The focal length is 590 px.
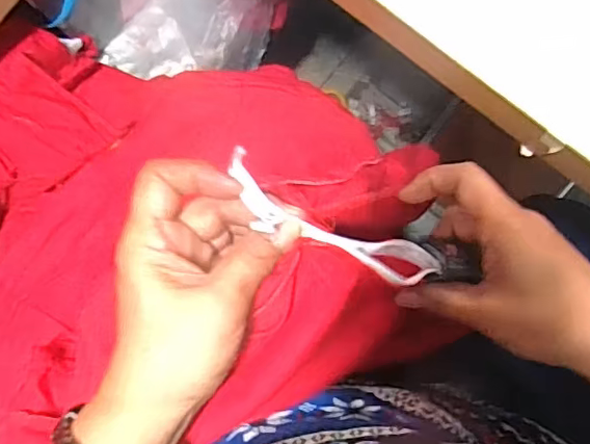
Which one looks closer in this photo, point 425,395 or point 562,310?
point 562,310

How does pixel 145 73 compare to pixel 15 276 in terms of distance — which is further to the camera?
pixel 145 73

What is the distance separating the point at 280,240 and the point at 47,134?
38.9 centimetres

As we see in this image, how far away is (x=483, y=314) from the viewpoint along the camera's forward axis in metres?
0.301

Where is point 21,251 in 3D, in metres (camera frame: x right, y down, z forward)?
(-0.235, 0.026, 0.534)

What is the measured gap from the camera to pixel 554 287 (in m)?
0.278

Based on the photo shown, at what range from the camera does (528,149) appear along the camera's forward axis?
0.342 metres

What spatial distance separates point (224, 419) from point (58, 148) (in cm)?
36.5

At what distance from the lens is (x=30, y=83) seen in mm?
582

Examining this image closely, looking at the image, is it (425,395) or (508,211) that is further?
(425,395)

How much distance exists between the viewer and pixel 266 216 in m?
0.292

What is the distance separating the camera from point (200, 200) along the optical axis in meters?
0.301

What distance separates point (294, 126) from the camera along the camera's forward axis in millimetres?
507

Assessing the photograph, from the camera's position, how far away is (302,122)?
51.5cm

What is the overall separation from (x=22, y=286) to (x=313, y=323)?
0.306 meters

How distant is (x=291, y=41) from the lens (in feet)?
3.561

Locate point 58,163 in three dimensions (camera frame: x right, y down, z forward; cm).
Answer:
(-22.9, -5.6, 60.2)

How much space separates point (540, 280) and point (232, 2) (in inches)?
19.63

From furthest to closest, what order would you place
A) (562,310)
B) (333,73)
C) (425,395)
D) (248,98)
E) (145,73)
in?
(333,73) → (145,73) → (248,98) → (425,395) → (562,310)

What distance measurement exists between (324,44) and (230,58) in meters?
0.445

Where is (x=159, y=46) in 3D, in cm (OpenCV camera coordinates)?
(-15.4, -20.3, 70.6)

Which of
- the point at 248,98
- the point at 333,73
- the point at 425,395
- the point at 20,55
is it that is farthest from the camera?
the point at 333,73

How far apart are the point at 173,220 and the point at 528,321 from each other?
0.182 m
